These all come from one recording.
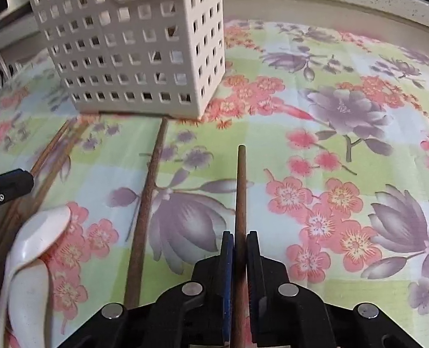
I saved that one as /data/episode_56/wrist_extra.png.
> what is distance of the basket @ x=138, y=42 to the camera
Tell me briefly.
Roughly 0.156 m from the viewpoint.
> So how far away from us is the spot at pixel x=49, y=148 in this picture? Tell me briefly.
It's 0.208 m away.
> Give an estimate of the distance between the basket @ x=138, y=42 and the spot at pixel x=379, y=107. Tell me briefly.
approx 0.220 m
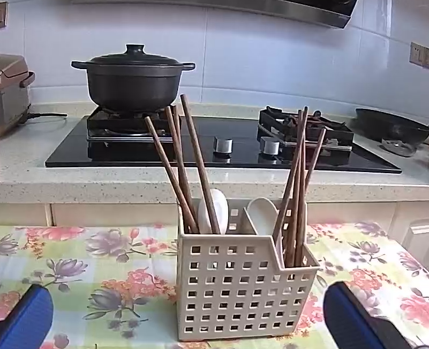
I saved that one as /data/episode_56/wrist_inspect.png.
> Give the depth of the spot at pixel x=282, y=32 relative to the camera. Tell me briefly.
I'd estimate 1.078 m.
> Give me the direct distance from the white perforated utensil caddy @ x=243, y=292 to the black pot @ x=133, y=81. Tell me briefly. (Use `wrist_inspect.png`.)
It's about 0.527 m.
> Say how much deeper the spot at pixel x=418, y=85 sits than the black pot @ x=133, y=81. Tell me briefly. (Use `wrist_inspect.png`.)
About 0.572 m.
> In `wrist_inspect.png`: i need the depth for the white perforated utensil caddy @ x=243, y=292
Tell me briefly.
0.326 m.
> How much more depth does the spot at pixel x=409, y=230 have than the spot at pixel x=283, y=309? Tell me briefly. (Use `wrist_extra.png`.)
by 0.055 m
